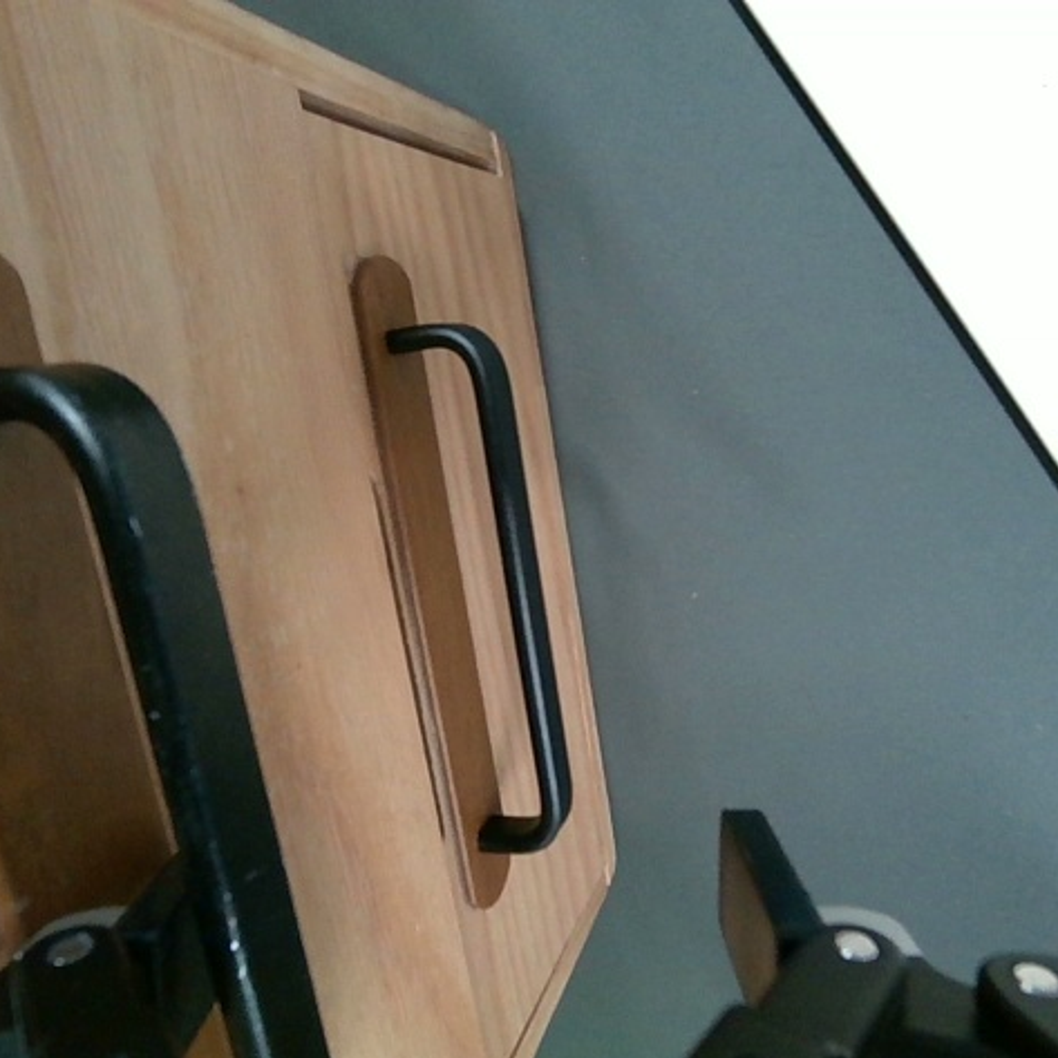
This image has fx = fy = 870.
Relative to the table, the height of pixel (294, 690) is 212 millimetres.
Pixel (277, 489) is 202 millimetres above the table.
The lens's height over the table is 363 millimetres.
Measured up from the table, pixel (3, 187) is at 255 millimetres.
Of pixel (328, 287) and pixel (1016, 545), pixel (328, 287) is higher.
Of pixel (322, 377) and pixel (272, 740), pixel (322, 377) is lower.
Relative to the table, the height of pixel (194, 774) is 291 millimetres.
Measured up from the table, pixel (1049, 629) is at 0 millimetres.
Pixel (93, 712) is 272 millimetres above the table.
